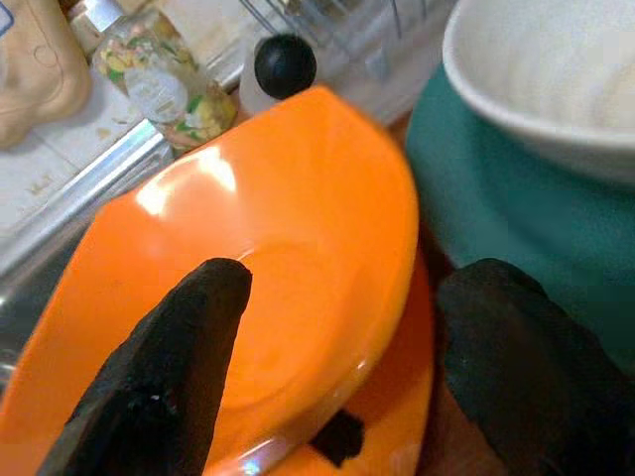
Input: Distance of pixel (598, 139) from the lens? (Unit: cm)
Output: Approximately 8.6 centimeters.
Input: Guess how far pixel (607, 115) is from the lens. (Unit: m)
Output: Approximately 0.154 meters.
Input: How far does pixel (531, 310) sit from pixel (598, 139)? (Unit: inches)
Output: Approximately 1.7 inches.
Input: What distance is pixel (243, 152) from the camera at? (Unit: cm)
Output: Approximately 22.0 centimeters.
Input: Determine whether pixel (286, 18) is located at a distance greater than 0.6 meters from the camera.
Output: No.
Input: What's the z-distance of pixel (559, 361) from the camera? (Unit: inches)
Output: Approximately 2.4 inches.
